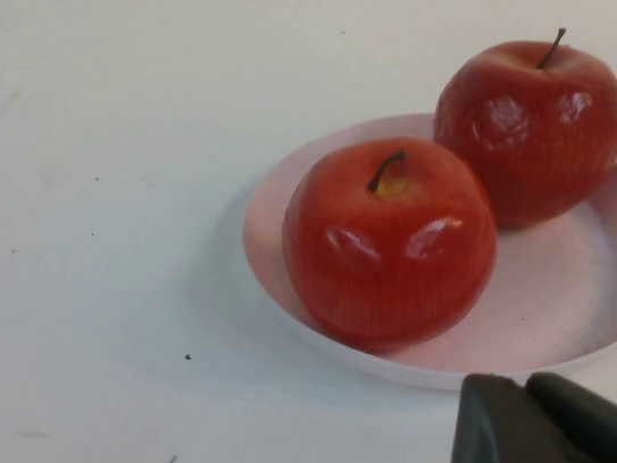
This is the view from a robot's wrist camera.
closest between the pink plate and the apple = the apple
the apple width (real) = 3.0 inches
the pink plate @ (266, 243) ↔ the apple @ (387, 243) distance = 4.3 inches
